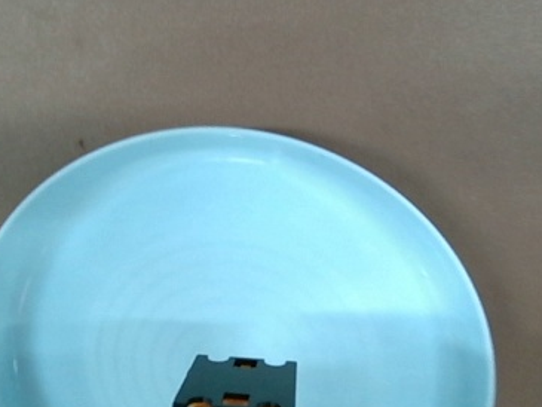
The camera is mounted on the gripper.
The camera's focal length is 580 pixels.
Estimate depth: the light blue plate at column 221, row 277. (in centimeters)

20.0 cm

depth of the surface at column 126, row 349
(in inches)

8.3 in

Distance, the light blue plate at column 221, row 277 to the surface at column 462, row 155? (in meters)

0.089 m

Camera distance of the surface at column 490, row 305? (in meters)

0.196 m

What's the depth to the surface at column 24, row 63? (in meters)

0.190 m

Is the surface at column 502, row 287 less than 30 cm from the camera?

yes

